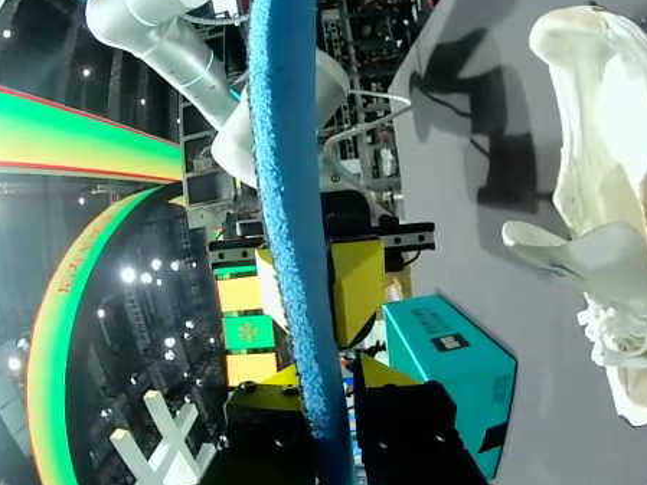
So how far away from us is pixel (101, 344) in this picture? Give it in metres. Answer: 3.95 metres.
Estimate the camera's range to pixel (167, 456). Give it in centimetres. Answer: 387 centimetres.
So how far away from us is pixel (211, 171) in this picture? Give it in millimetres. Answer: 2253 millimetres.
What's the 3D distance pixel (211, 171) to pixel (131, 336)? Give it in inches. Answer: 178 inches.
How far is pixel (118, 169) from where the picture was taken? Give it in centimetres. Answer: 422 centimetres.
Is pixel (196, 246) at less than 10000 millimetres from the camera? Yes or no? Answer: Yes.
